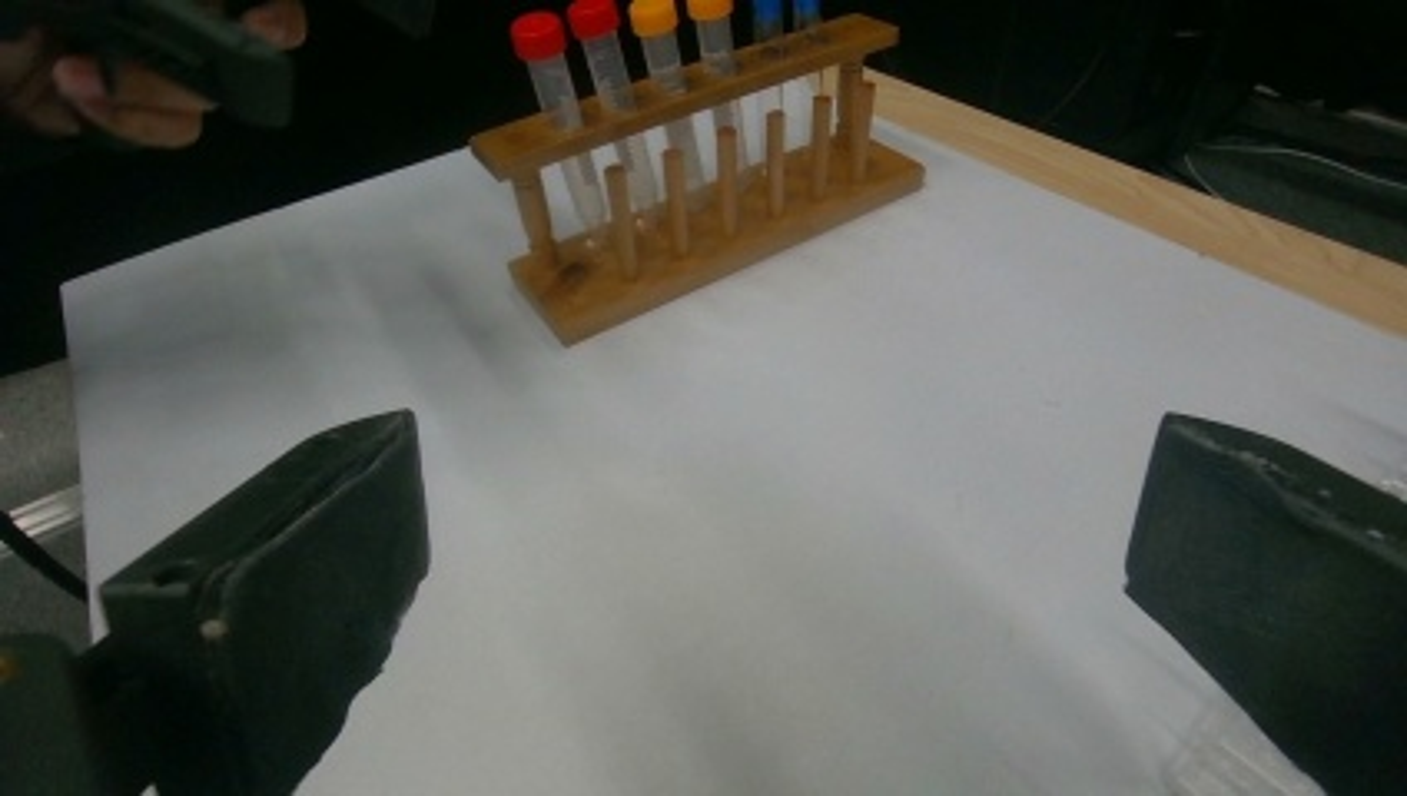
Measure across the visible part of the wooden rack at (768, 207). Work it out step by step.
True span ≈ 19.4 cm
Edge pixels: (528, 237), (866, 127)
Span in pixels = sqrt((866 - 528)^2 + (237 - 127)^2) = 355 px
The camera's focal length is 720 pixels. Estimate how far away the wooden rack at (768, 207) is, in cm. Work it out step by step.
Depth = focal length * true span / span in pixels = 720 * 19.4 / 355 = 39.3 cm
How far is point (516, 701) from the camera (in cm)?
22.9
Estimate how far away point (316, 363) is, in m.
0.357
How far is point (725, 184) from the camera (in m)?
0.360
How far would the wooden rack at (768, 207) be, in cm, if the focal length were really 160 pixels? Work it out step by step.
Depth = focal length * true span / span in pixels = 160 * 19.4 / 355 = 8.7 cm
